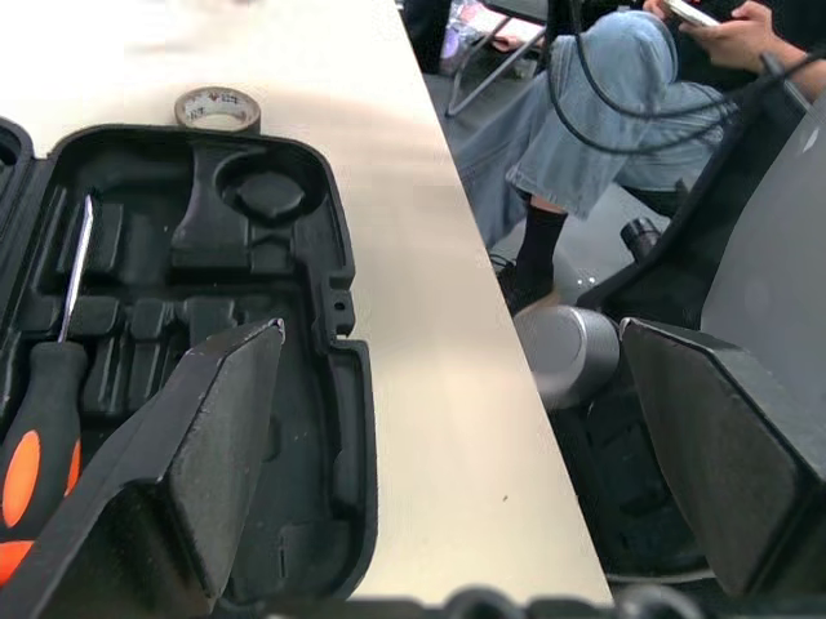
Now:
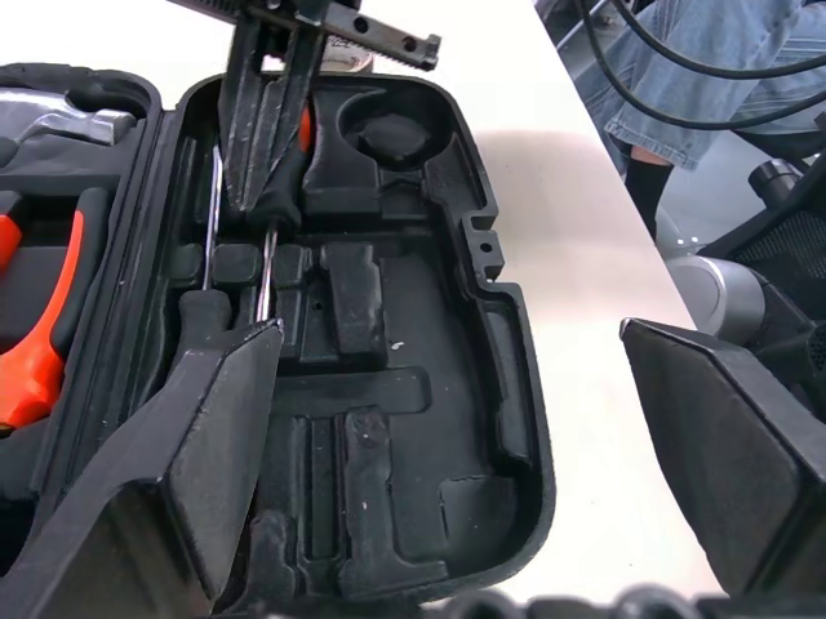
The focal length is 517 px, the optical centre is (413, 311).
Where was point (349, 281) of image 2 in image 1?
[207, 336]
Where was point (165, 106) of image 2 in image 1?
[36, 154]
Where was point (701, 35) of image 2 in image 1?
[588, 101]
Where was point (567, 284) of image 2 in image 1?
[422, 338]
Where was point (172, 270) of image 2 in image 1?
[26, 321]
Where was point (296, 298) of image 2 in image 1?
[154, 351]
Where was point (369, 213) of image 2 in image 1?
[237, 268]
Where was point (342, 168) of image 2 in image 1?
[213, 224]
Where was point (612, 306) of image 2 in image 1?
[461, 358]
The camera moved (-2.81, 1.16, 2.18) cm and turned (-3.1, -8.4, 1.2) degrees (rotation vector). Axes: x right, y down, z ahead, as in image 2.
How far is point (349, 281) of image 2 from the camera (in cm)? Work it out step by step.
Match in image 1: (207, 336)
Lens distortion: small
Corrected for the turn = (207, 336) rotated by (3.1, 8.4, -1.2) degrees = (291, 311)
Parallax in x = 291 − 349 = -58 px
Pixels from centre = 291 − 413 = -122 px
Depth = (focal length × move right − pixels from centre × move ahead) / parallax = (517 × (-2.81) − (-122) × 2.18) / (-58) = (-1452.77 − (-265.96)) / (-58) = -1186.81 / (-58) = 20.5 cm
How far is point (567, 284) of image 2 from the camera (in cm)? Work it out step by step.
Match in image 1: (422, 338)
Lens distortion: small
Corrected for the turn = (422, 338) rotated by (3.1, 8.4, -1.2) degrees = (499, 309)
Parallax in x = 499 − 567 = -68 px
Pixels from centre = 499 − 413 = 86 px
Depth = (focal length × move right − pixels from centre × move ahead) / parallax = (517 × (-2.81) − 86 × 2.18) / (-68) = (-1452.77 − 187.48) / (-68) = -1640.25 / (-68) = 24.1 cm
